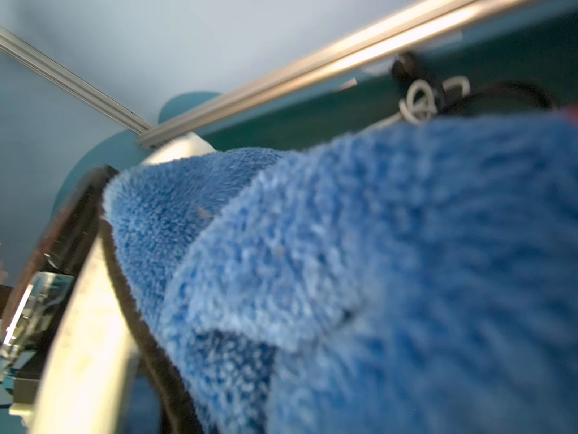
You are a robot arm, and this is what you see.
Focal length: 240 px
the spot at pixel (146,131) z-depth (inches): 27.4
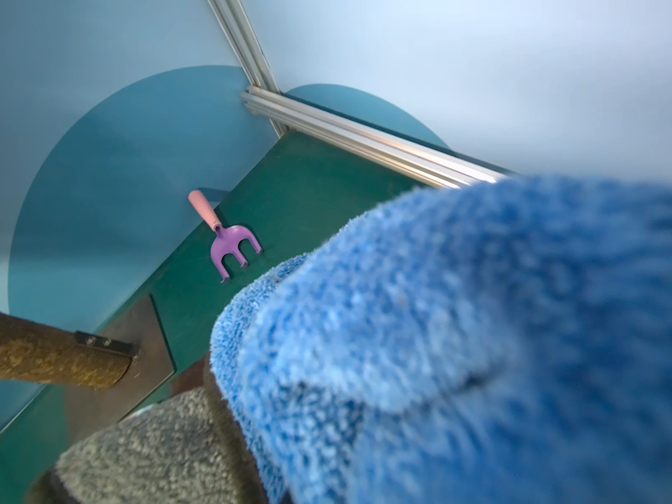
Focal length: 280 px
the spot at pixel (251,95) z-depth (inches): 21.3
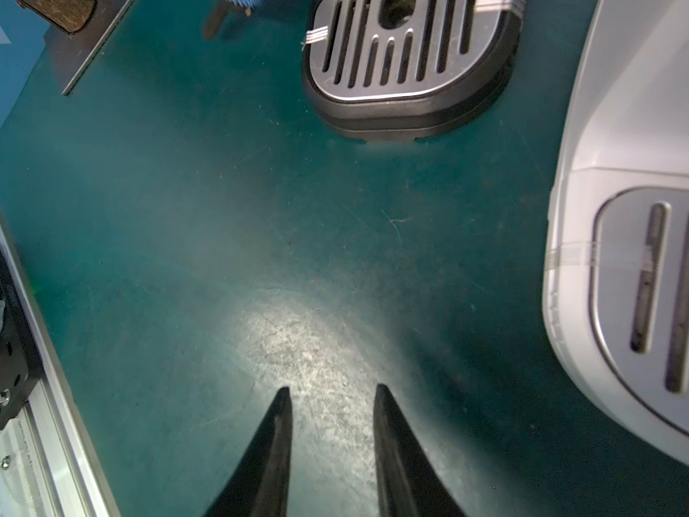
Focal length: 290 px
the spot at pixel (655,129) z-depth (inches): 4.4
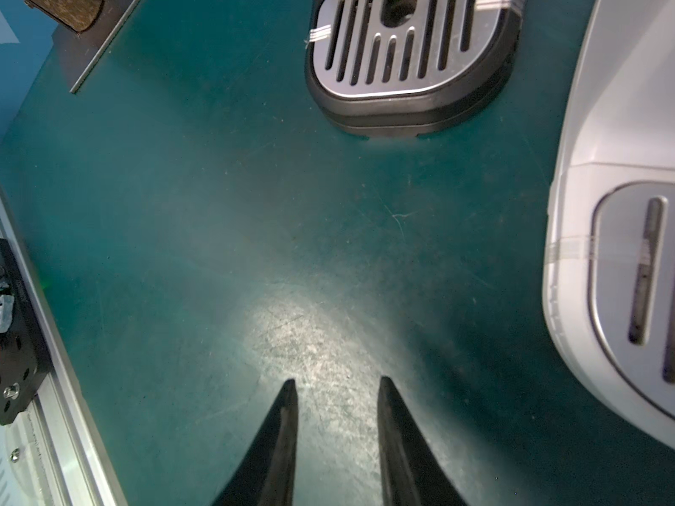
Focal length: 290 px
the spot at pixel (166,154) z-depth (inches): 9.7
